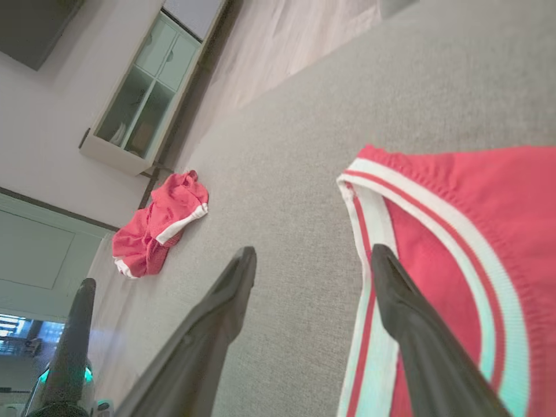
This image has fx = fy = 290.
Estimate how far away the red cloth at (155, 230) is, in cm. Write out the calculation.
Actual span ≈ 19.2 cm
Edges: (120, 271), (198, 182)
Span in pixels = sqrt((198 - 120)^2 + (271 - 182)^2) = 118 px
Depth = focal length * actual span / span in pixels = 290 * 19.2 / 118 = 47.2 cm
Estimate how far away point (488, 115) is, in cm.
16.5
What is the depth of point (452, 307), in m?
0.13
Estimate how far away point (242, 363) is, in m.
0.26
